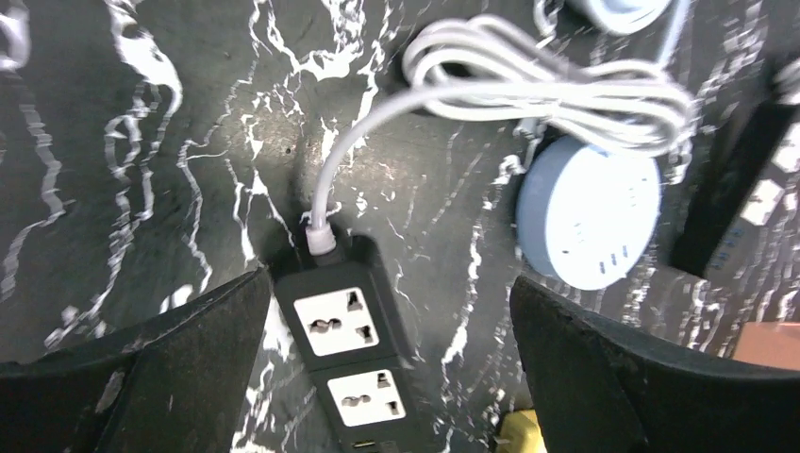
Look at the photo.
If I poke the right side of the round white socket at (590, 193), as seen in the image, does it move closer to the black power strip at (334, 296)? yes
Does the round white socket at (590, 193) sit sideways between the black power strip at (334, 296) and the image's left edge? no
